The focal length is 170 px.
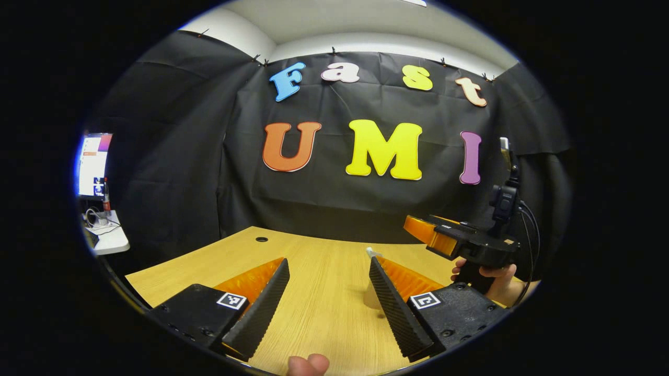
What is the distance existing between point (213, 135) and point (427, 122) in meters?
1.068

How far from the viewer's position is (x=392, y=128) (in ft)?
2.287

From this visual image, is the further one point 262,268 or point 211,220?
point 211,220

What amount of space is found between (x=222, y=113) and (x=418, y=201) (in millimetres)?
1093

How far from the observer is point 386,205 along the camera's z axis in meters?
0.703

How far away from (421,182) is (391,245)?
34.6 centimetres

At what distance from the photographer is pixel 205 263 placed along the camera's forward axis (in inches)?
12.82

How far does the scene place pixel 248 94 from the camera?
0.724 metres

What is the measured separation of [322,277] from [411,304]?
39.2 centimetres

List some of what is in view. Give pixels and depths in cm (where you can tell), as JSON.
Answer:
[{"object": "side table", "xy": [112, 240]}, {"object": "monitor", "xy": [93, 166]}, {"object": "bare desktop", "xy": [324, 292], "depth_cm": 32.6}]

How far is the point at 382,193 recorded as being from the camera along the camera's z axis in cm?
70.7

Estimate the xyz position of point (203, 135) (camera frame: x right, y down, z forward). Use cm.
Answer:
(-61.3, -30.4, 57.2)

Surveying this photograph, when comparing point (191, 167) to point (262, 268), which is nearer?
point (262, 268)

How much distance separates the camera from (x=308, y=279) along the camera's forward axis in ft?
1.241

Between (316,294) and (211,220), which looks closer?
(316,294)

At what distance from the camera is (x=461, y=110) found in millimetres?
626

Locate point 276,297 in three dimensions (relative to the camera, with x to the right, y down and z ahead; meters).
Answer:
(-0.041, 0.089, 0.096)

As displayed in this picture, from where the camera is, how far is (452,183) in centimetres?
64.1
